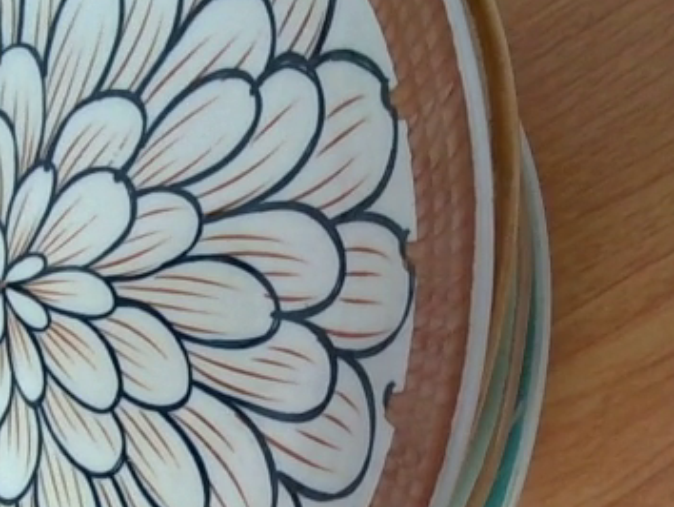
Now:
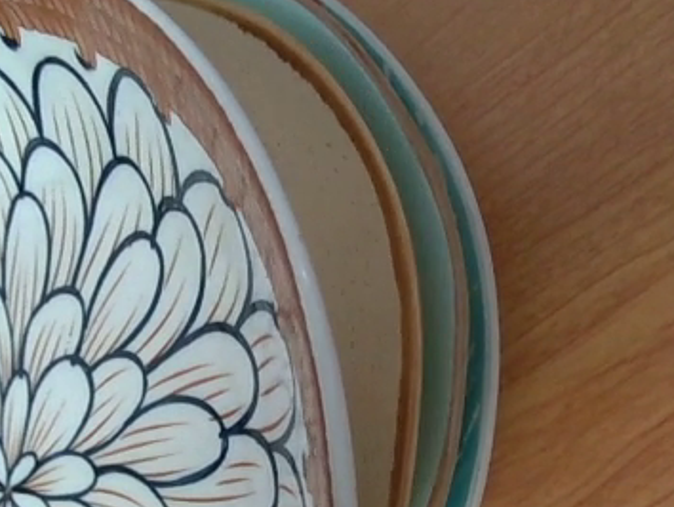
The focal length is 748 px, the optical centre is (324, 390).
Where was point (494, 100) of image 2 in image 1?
[548, 43]
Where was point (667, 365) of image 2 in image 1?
out of view
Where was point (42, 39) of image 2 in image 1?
out of view
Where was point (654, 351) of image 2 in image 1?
out of view
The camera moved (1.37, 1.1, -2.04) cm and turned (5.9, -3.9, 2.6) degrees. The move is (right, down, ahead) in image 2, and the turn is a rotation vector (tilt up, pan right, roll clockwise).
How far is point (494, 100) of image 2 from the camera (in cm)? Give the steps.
In image 1: (548, 43)
Lens distortion: small
Without the rotation = (548, 43) rotated by (-5.9, 3.9, -2.6) degrees = (580, 116)
Disparity in x = 580 - 494 = 86 px
Pixels from centre = 580 - 324 = 256 px
Depth = (focal length * move right - pixels from centre * move ahead) / disparity = (748 * 1.37 - 256 * (-2.04)) / 86 = (1024.76 - (-522.24)) / 86 = 1547 / 86 = 18.0 cm
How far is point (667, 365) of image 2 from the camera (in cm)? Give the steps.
In image 1: out of view, so can't triangulate
Estimated depth: about 16.1 cm
